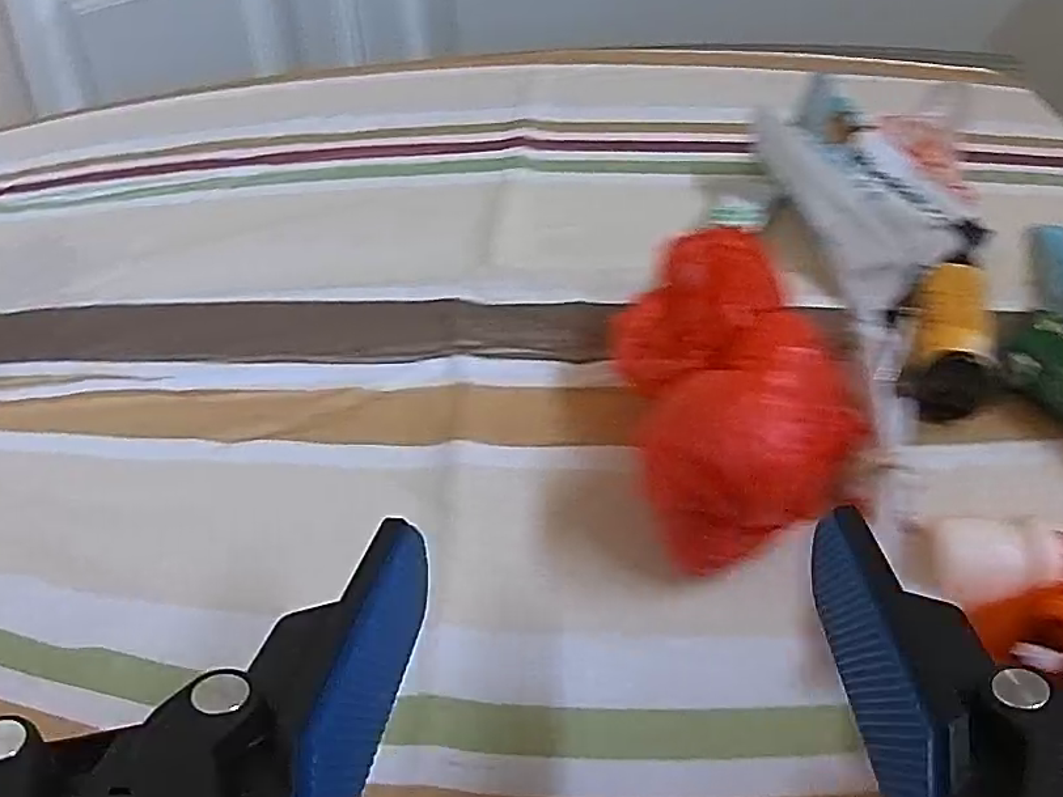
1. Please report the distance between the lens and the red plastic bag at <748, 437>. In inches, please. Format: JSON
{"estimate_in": 6.5}
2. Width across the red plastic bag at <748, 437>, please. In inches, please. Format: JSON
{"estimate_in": 1.9}
